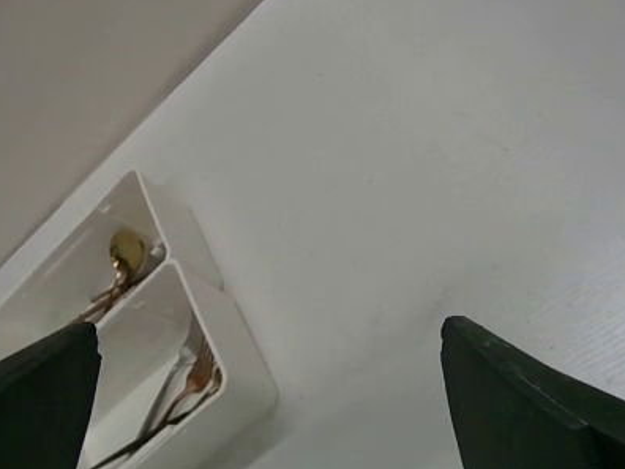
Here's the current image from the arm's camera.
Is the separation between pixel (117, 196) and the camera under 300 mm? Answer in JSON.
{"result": false}
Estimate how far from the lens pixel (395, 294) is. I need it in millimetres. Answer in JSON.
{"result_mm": 523}
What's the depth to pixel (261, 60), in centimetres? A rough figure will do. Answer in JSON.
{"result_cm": 72}
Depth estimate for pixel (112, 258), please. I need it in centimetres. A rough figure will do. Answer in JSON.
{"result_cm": 67}
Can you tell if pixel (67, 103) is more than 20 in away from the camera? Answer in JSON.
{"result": true}
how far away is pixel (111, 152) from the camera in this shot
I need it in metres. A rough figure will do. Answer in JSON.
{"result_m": 0.84}
